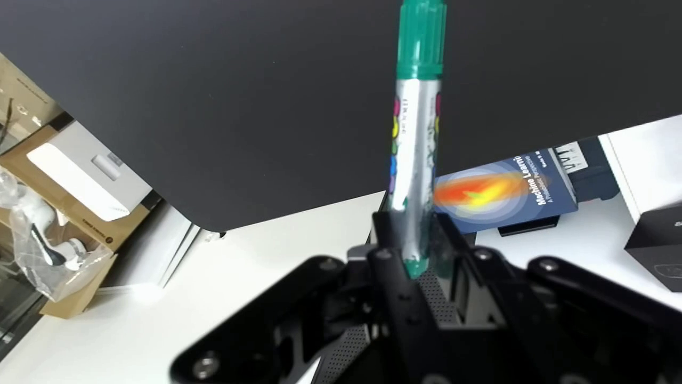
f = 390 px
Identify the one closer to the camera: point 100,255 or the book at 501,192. Closer: the book at 501,192
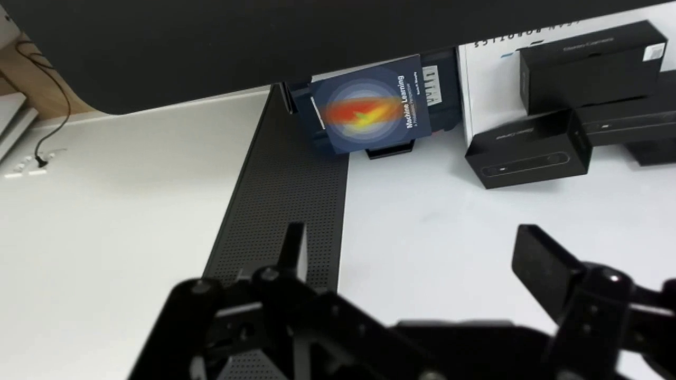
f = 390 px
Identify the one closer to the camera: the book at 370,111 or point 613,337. Closer: point 613,337
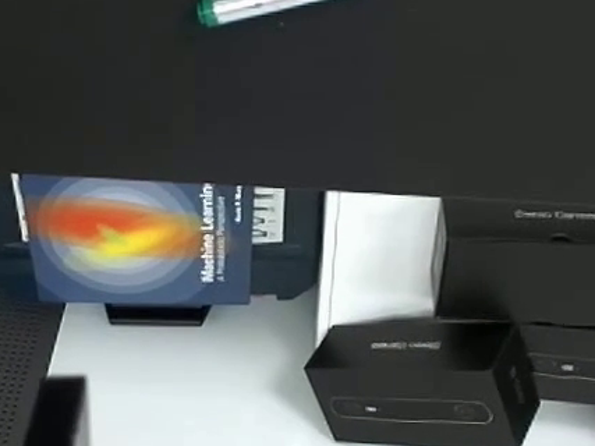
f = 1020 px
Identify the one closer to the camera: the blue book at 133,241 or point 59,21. Closer: point 59,21
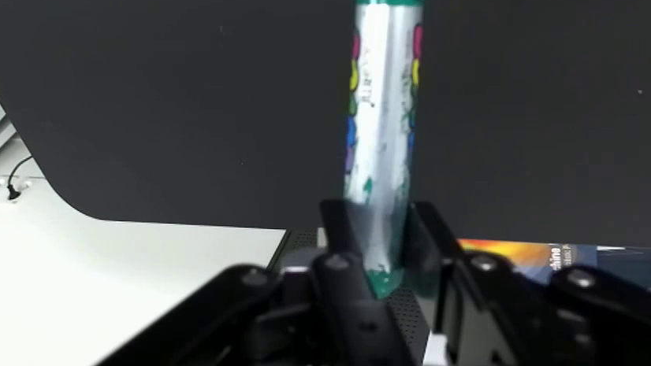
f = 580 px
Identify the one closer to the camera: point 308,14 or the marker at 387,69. Closer: the marker at 387,69
